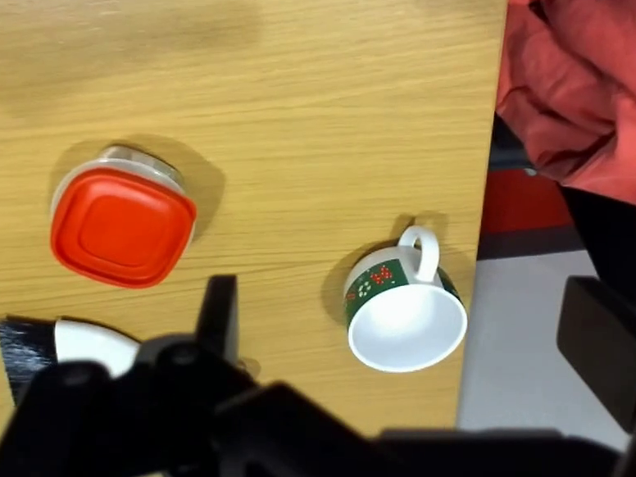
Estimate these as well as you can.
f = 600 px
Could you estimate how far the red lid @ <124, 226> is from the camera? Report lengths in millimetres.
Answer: Approx. 536 millimetres
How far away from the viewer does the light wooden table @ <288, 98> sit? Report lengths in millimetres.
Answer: Approx. 559 millimetres
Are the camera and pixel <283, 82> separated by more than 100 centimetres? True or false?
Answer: False
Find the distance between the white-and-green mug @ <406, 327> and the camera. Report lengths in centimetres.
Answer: Approx. 66.7 centimetres
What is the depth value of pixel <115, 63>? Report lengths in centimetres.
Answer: Approx. 51.7 centimetres
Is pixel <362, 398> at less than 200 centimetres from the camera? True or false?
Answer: True
